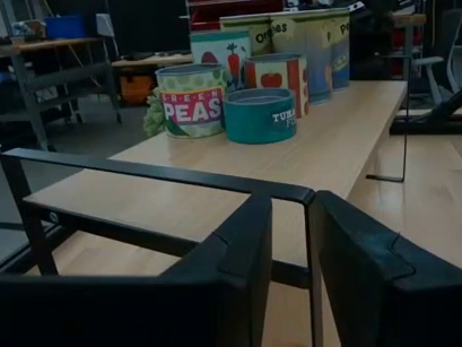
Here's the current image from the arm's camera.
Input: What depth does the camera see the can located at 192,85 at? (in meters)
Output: Around 0.309 m.
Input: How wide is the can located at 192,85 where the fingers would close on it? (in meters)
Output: Around 0.054 m.
